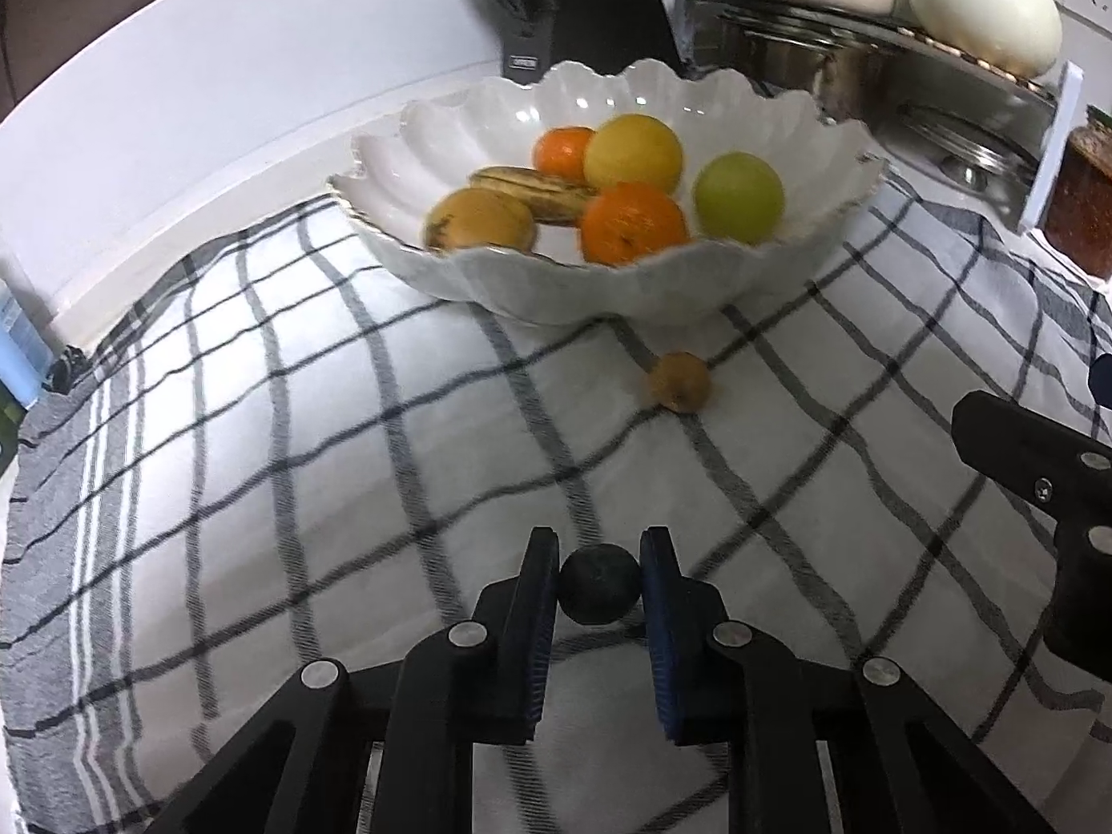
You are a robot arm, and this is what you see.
Straight-line distance, the small tan fruit at (677, 380) to the checked cloth at (299, 460): 6.2 inches.
The real width of the small tan fruit at (677, 380) is roughly 0.9 inches.
